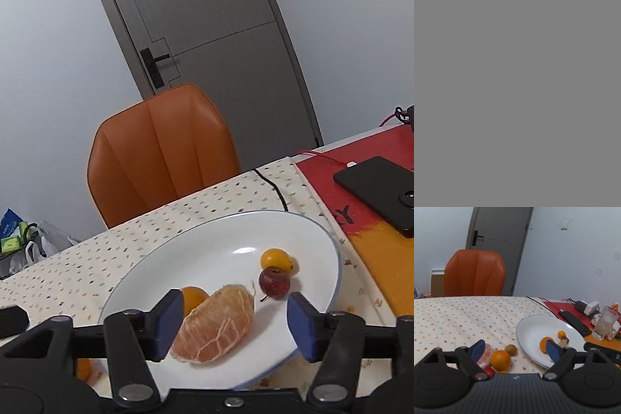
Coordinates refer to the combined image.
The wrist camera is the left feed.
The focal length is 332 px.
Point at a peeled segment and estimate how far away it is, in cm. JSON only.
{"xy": [216, 325], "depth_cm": 22.7}
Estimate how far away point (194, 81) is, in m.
1.732
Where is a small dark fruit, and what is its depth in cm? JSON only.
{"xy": [274, 283], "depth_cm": 25.6}
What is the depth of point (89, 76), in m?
1.639
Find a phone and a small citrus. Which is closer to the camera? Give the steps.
Phone: pixel (398, 194), depth ≈ 31.7 cm
Small citrus: pixel (274, 259), depth ≈ 27.7 cm
Compare the depths: 27.7 < 31.7
Answer: small citrus
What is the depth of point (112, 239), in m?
0.519
